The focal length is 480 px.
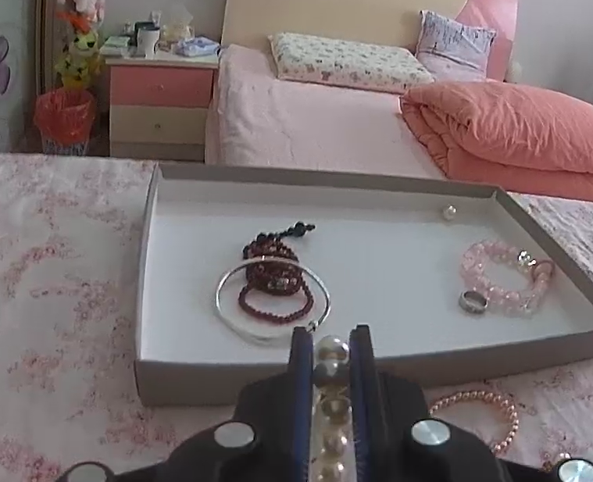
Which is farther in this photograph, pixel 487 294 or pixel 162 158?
pixel 162 158

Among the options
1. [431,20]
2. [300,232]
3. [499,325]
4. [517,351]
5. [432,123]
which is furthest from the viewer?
[431,20]

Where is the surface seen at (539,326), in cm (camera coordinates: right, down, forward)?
(18.0, 6.5, 32.2)

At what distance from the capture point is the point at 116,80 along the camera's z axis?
1781 mm

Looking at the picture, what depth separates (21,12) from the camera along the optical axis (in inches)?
62.93

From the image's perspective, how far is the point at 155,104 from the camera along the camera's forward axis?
1861mm

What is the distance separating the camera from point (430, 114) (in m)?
1.501

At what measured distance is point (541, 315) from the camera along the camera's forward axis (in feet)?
1.088

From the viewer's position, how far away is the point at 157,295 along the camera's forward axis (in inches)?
11.53

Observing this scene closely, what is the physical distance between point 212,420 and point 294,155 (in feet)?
3.453

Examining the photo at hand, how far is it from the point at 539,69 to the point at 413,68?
1109 mm

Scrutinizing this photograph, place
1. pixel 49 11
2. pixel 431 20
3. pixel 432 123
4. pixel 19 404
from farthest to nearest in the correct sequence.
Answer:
pixel 431 20, pixel 49 11, pixel 432 123, pixel 19 404

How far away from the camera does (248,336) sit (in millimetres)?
278

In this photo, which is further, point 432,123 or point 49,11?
point 49,11

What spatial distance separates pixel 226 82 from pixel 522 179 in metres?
1.093

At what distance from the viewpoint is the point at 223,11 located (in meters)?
2.020

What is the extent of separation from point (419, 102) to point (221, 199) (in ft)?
4.314

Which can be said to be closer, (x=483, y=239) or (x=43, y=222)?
(x=43, y=222)

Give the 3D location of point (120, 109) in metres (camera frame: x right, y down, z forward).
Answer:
(-0.737, -0.536, 1.852)

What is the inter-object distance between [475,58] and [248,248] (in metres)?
2.183

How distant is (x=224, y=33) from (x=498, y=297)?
1.994m

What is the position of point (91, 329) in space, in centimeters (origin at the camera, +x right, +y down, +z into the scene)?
(-12.0, 5.2, 26.1)

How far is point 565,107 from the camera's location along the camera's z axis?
1.279 metres
